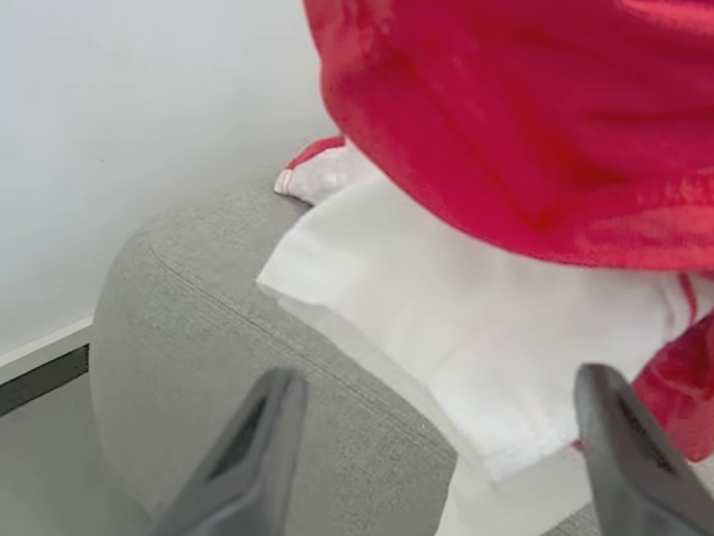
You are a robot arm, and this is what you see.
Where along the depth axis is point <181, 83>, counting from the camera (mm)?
757

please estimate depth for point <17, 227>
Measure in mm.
679

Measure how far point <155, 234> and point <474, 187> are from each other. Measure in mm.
418

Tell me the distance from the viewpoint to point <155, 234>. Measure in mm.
505

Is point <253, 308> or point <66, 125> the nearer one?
point <253, 308>

